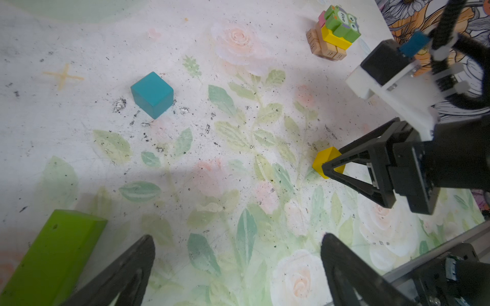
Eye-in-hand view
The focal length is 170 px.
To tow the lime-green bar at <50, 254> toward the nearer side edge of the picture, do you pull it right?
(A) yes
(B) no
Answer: (B)
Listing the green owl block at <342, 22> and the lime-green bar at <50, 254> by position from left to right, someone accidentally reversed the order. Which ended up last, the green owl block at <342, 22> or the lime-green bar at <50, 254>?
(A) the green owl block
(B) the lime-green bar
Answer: (B)
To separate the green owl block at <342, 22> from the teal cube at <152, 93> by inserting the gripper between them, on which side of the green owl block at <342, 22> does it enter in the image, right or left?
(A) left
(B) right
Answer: (A)
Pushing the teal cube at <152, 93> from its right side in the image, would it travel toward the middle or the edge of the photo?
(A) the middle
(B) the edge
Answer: (B)
